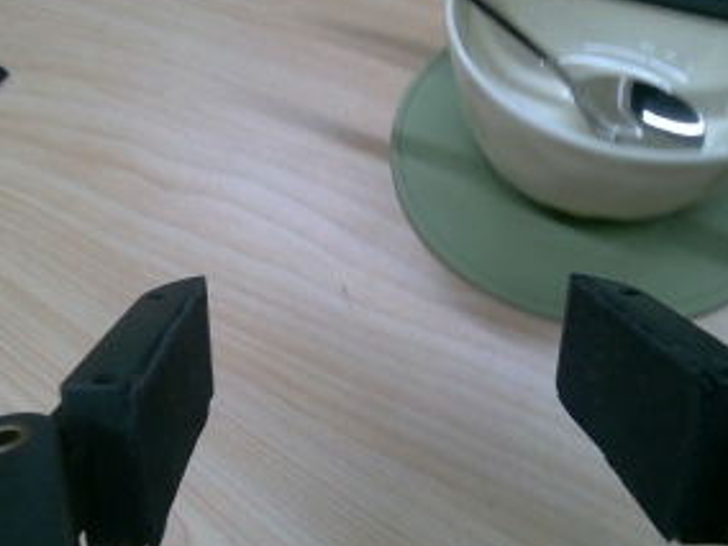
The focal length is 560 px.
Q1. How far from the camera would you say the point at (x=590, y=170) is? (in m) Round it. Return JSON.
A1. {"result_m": 0.16}

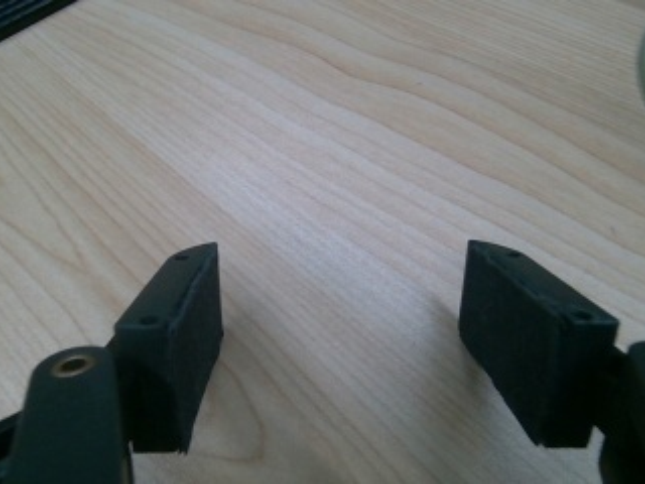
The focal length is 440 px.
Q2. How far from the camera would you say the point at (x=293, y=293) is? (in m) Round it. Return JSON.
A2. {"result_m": 0.11}

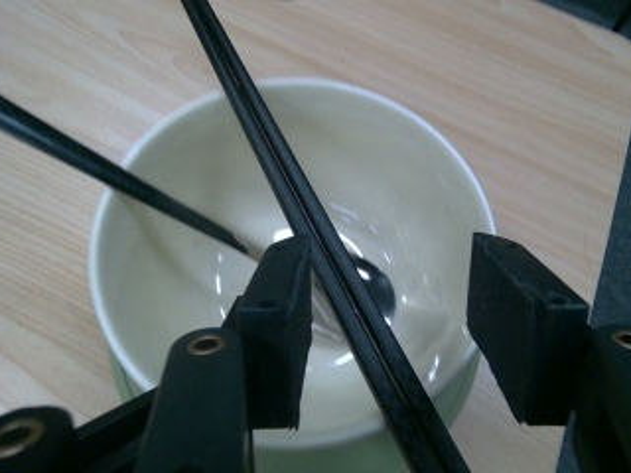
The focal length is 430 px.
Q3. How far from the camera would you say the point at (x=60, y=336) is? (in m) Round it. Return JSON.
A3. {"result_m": 0.18}

